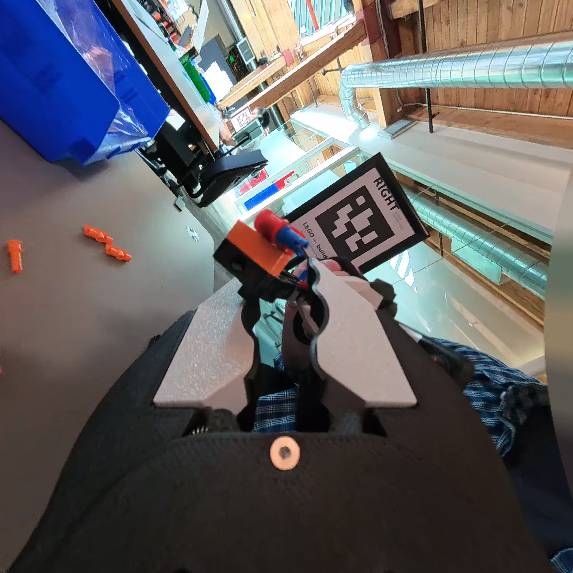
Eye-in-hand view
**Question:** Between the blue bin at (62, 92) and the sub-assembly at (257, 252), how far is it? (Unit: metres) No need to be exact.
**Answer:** 0.28 m

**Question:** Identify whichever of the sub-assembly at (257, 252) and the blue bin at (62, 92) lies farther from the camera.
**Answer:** The blue bin

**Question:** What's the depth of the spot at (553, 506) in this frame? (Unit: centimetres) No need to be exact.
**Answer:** 21 cm

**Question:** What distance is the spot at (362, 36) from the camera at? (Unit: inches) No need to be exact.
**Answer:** 123 in

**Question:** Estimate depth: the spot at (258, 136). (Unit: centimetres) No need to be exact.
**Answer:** 247 cm

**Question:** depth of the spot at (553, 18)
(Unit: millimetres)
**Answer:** 1899 mm

